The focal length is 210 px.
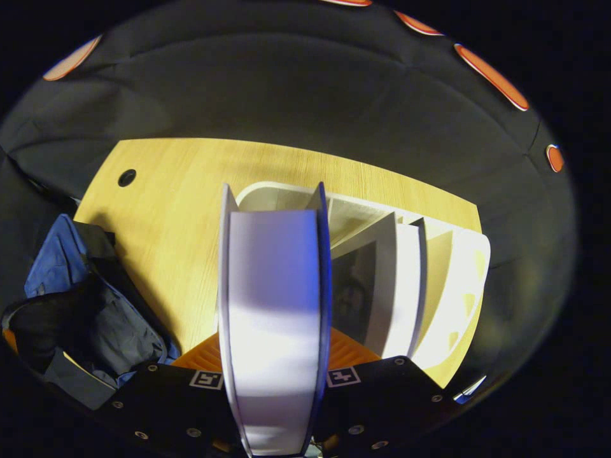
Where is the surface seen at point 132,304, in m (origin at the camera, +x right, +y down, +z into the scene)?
(-0.283, 0.146, 0.227)

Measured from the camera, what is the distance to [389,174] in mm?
447

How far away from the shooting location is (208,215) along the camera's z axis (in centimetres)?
34.9

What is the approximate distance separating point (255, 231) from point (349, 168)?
39.8 cm

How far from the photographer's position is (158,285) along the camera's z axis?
0.28 m

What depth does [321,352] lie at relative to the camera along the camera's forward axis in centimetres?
7.1

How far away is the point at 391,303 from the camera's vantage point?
122mm

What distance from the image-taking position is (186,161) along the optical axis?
37.9 centimetres

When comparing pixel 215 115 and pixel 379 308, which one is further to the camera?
pixel 215 115

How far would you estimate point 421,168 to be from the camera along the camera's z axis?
0.38 metres

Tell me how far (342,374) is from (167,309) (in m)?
0.34

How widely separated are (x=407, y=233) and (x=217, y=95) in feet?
1.07

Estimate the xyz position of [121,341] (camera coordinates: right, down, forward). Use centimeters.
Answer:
(-33.8, 25.0, 20.7)

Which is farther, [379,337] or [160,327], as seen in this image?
[160,327]

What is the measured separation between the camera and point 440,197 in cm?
45.9

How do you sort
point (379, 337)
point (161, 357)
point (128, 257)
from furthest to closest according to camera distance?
point (128, 257)
point (161, 357)
point (379, 337)

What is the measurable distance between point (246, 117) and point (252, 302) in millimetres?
354

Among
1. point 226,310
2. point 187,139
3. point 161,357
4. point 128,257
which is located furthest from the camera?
point 187,139

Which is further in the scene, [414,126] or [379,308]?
[414,126]

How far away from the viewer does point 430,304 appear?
205 mm

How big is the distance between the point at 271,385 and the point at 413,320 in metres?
0.11

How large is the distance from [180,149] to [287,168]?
271 mm

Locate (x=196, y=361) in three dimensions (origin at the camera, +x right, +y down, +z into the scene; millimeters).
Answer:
(-51, 76, 70)
